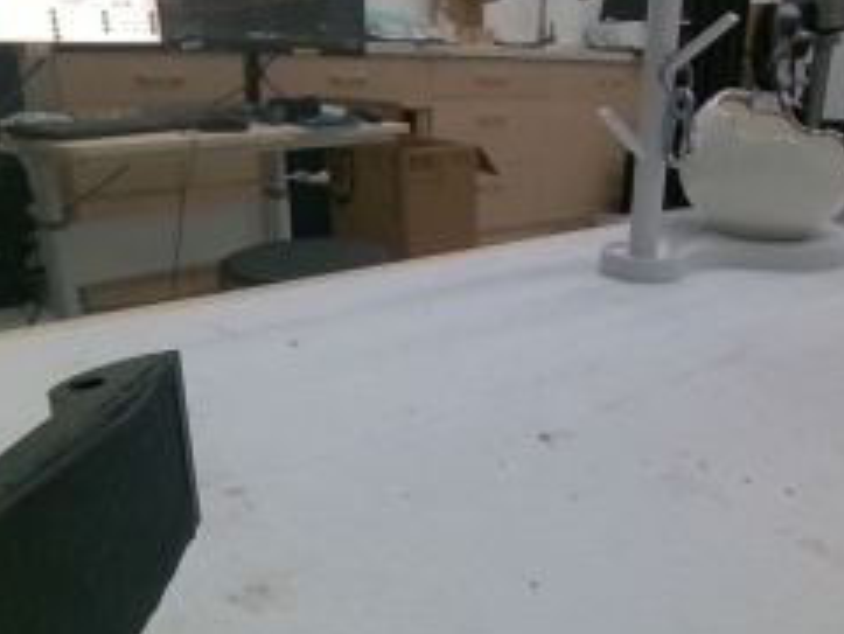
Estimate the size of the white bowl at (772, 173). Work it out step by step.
Physical size ≈ 11.4 cm
Edge pixels: (699, 145), (839, 210)
Apparent size = √((839 − 699)² + (210 − 145)²) = 154 px
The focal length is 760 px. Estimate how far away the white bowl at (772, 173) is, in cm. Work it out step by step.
Distance from the camera = focal length × physical size / apparent size = 760 × 11.4 / 154 = 56.3 cm
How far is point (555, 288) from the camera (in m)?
0.487
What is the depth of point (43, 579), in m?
0.062
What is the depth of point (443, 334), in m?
0.398
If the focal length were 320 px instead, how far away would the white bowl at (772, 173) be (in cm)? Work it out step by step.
Distance from the camera = focal length × physical size / apparent size = 320 × 11.4 / 154 = 23.7 cm
